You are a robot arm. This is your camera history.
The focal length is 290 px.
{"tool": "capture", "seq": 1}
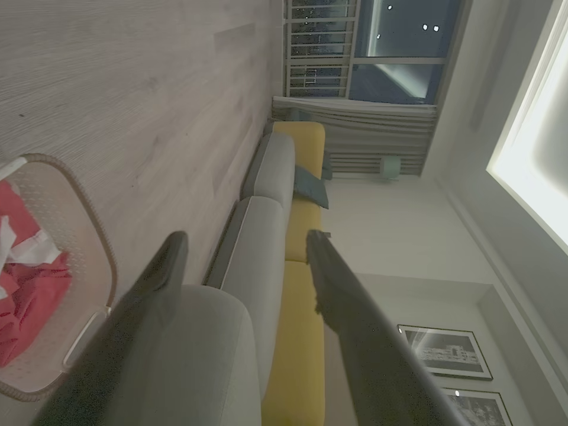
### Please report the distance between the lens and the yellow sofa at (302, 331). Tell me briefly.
Roughly 1.92m.

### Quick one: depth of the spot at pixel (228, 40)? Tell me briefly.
Roughly 1.65m.

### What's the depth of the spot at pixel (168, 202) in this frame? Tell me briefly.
1.02m or so.

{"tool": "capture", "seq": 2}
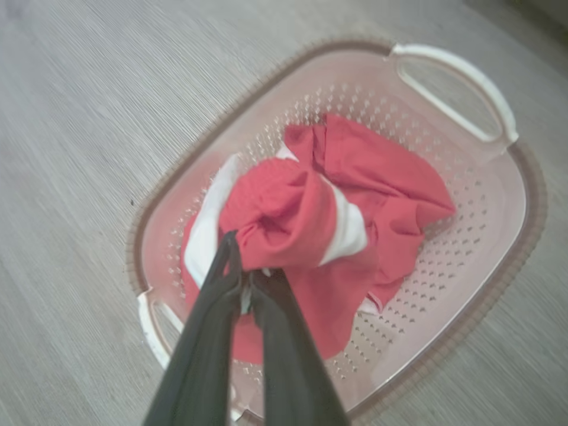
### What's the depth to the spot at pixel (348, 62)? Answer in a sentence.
It's about 0.25m away.

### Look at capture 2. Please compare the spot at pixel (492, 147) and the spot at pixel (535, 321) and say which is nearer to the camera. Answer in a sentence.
The spot at pixel (492, 147) is in front.

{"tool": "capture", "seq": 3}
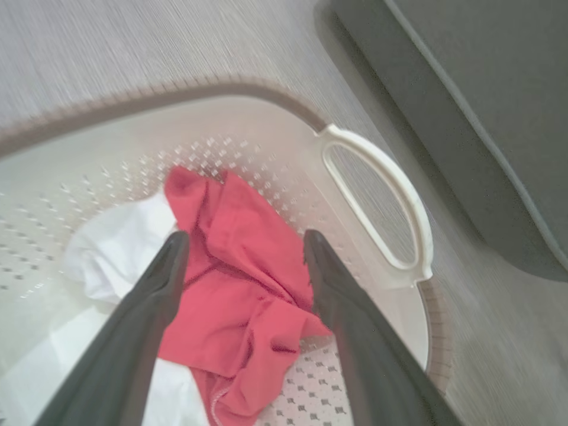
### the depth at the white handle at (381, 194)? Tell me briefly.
About 0.45m.

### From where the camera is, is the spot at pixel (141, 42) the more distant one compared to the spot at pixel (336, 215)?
Yes

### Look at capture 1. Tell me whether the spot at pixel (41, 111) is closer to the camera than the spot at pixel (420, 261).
Yes

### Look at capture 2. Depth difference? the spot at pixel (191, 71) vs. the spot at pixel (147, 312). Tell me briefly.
Around 0.21m, I think.

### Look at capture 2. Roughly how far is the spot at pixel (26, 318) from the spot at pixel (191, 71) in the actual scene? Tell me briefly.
Straight line: 0.46m.

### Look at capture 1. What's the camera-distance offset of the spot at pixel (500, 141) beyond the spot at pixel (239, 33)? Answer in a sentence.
I'd say 1.48m.

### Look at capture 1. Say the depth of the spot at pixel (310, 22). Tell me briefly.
3.62m, roughly.

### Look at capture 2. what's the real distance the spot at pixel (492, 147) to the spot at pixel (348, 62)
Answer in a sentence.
It comes to 0.13m.

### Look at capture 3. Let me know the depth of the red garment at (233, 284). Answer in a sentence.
I'd estimate 0.25m.

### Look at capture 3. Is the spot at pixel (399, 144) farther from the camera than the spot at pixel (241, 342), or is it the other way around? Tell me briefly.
The spot at pixel (399, 144).

